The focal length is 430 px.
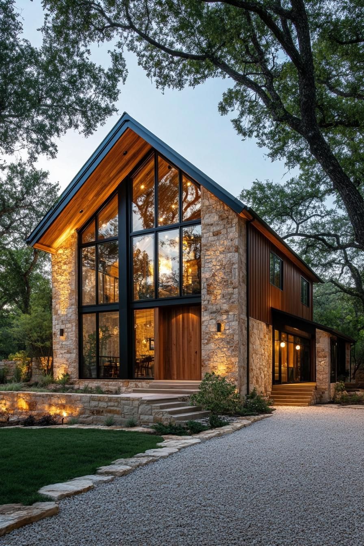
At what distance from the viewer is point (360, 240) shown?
805 centimetres

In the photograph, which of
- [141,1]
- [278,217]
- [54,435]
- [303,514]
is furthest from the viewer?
[278,217]

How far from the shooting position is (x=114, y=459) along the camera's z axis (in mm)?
5961

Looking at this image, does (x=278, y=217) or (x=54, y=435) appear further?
(x=278, y=217)

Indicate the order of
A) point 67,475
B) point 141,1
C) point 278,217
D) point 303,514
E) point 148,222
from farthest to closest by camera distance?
point 278,217 > point 148,222 > point 141,1 > point 67,475 > point 303,514

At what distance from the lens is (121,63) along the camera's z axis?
8.75m

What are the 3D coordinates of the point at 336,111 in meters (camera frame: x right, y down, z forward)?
(3.88, -4.06, 10.81)

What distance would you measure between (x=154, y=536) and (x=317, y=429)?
626 centimetres

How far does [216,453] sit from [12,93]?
6.55 metres

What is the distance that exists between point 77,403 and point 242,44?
9774 millimetres

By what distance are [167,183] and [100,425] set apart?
7.65 m

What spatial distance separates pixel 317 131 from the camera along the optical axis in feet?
27.7

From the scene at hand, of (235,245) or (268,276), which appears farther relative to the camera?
(268,276)

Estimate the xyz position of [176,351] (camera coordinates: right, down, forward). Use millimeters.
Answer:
(-172, 2461, 13477)

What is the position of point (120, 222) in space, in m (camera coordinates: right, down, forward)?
(-2.08, -1.73, 14.63)

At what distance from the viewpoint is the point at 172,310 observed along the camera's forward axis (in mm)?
13664

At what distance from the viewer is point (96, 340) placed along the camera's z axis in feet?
48.6

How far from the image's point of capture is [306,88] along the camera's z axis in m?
8.48

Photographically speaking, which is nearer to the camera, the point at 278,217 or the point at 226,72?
the point at 226,72

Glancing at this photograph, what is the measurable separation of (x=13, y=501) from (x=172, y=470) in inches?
78.4

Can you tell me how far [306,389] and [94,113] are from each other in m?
10.6

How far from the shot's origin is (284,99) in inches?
460

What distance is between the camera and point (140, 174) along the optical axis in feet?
47.6
